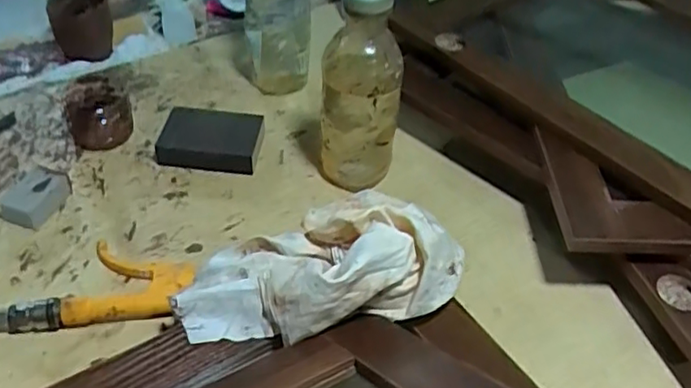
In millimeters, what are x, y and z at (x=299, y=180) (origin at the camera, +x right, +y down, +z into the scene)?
(-48, -14, 662)

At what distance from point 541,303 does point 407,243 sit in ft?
0.577

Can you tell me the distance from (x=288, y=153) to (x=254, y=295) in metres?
0.230

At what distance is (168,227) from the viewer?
0.611m

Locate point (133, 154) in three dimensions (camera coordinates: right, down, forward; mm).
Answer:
(-230, -43, 690)

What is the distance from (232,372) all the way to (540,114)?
14.07 inches

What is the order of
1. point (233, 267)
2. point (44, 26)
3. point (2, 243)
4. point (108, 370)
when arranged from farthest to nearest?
point (44, 26)
point (2, 243)
point (233, 267)
point (108, 370)

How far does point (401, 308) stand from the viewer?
18.41 inches

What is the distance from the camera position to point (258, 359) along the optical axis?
0.450m

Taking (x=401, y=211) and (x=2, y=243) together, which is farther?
(x=2, y=243)

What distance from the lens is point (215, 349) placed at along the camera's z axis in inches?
18.16

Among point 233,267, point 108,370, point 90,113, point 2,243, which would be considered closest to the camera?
point 108,370

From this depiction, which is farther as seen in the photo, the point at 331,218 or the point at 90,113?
the point at 90,113

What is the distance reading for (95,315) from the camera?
526 millimetres

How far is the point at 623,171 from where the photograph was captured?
554mm

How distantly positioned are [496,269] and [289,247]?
210 mm

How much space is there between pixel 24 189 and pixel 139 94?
24.8 centimetres

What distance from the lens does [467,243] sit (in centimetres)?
60.9

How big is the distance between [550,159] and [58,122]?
0.547 metres

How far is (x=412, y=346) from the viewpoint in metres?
0.435

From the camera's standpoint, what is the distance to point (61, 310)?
1.699 ft

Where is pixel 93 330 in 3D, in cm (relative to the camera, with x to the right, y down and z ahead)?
(-21.1, 11.4, 52.9)

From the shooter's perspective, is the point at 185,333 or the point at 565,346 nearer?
the point at 185,333
